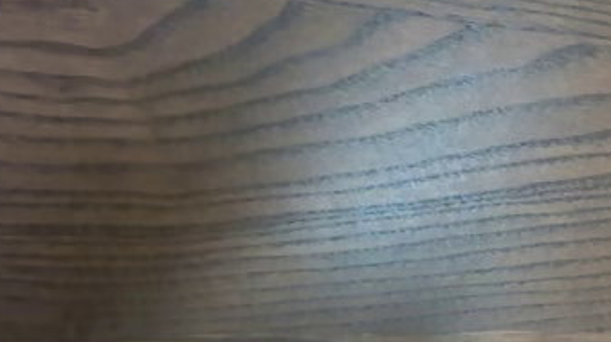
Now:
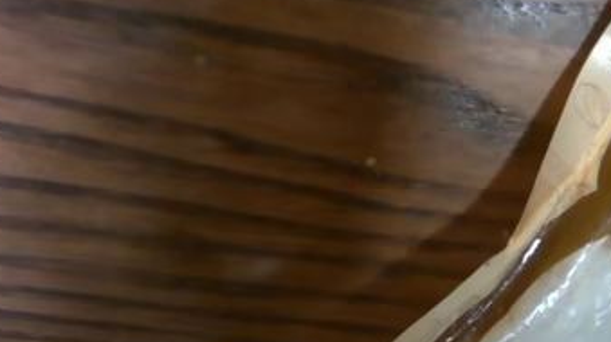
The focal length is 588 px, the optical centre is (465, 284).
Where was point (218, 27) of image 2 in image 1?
[599, 341]
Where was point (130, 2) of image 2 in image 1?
[577, 338]
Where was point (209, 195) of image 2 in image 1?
out of view
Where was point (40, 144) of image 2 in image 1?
out of view
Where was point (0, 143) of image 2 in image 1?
out of view
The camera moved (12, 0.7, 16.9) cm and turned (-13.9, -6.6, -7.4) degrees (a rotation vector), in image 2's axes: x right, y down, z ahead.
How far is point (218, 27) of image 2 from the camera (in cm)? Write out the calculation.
In image 1: (599, 341)
Lens distortion: small
Corrected for the turn = (599, 341) rotated by (13.9, 6.6, 7.4) degrees = (674, 219)
Parallax in x = 674 - 218 = 456 px
Pixels from centre = 674 - 465 = 209 px
Depth = (focal length * move right - pixels from centre * move ahead) / parallax = (588 * 12 - 209 * 16.9) / 456 = (7056 - 3532.1) / 456 = 3523.9 / 456 = 7.7 cm
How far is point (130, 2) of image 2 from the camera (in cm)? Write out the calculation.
In image 1: (577, 338)
Lens distortion: small
Corrected for the turn = (577, 338) rotated by (13.9, 6.6, 7.4) degrees = (651, 213)
Parallax in x = 651 - 130 = 521 px
Pixels from centre = 651 - 465 = 186 px
Depth = (focal length * move right - pixels from centre * move ahead) / parallax = (588 * 12 - 186 * 16.9) / 521 = (7056 - 3143.4) / 521 = 3912.6 / 521 = 7.5 cm
